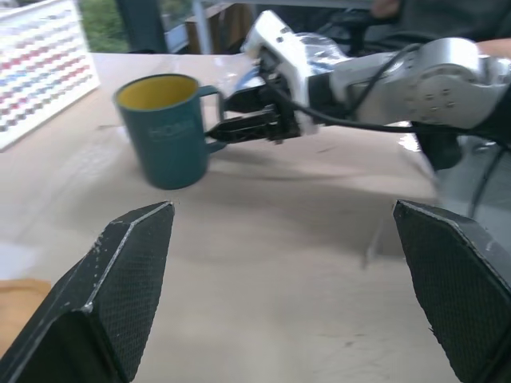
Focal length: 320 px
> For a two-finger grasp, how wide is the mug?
approximately 0.073 m
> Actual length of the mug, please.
approximately 0.117 m
